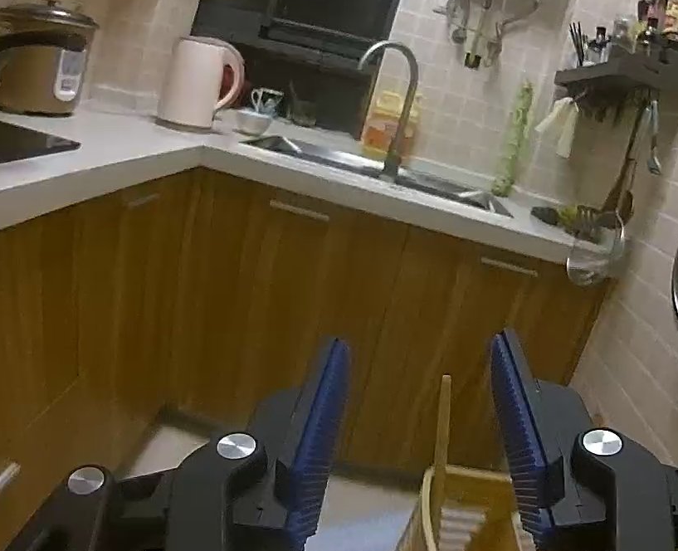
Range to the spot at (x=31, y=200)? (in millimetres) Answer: Somewhere near 580 mm.
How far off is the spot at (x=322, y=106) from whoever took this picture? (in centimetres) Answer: Maybe 168.0 cm.
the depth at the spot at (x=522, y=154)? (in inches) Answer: 60.1 in from the camera.
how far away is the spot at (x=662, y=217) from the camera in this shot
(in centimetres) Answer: It's 92.3 cm away.
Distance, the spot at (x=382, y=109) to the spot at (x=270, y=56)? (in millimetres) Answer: My estimate is 463 mm.
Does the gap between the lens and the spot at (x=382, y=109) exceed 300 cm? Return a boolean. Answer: false
